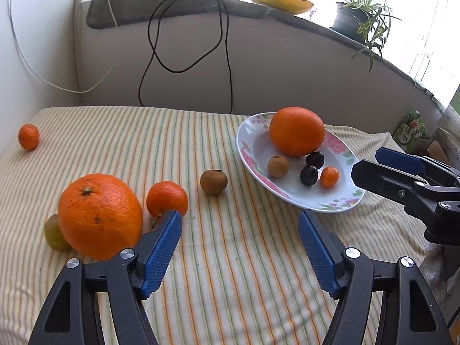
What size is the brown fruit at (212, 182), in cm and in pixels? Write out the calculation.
Actual span: about 2.7 cm
Edge pixels: (200, 182), (227, 182)
Span in pixels = 227 - 200 = 27 px
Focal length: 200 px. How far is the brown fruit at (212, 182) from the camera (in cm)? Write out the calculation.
Depth = focal length * actual span / span in pixels = 200 * 2.7 / 27 = 20.0 cm
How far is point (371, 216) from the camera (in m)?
0.225
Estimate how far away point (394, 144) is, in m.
0.398
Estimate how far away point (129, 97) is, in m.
0.440
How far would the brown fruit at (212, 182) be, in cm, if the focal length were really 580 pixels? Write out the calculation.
Depth = focal length * actual span / span in pixels = 580 * 2.7 / 27 = 58.0 cm
